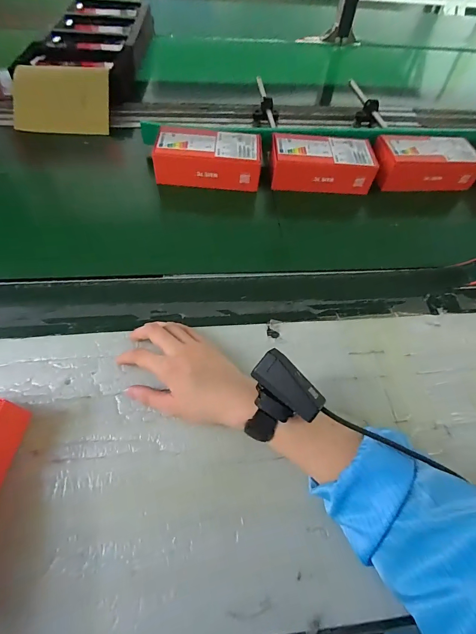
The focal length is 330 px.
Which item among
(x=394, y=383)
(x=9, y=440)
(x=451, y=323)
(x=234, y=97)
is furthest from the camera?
(x=234, y=97)

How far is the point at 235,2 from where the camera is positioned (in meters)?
1.708

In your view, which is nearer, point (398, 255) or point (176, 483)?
point (176, 483)

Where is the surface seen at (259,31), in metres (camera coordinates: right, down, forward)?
(0.117, -1.549, 1.774)

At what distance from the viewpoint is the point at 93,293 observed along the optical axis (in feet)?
1.440

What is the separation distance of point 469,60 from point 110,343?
237.4 cm

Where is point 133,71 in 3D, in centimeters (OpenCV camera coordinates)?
(-24.5, -57.7, 76.7)

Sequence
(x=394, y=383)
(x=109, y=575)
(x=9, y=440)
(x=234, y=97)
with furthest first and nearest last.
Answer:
1. (x=234, y=97)
2. (x=394, y=383)
3. (x=9, y=440)
4. (x=109, y=575)

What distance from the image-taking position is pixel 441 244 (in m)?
0.641

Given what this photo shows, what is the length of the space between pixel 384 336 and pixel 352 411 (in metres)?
0.115

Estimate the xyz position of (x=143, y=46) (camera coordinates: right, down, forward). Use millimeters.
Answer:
(-233, -667, 807)

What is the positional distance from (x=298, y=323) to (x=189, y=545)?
0.273m

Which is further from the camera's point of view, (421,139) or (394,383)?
(421,139)

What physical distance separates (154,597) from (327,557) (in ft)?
0.524

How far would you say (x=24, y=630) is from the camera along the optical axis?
0.276 m

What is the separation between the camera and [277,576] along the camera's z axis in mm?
298

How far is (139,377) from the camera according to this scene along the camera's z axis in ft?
1.259

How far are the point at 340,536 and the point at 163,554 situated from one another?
16.8cm

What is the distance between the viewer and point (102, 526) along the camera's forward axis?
313mm

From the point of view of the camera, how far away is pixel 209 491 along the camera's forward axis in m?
0.332

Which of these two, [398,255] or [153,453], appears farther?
[398,255]

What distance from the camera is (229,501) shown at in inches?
12.92

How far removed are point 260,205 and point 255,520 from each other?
20.64 inches
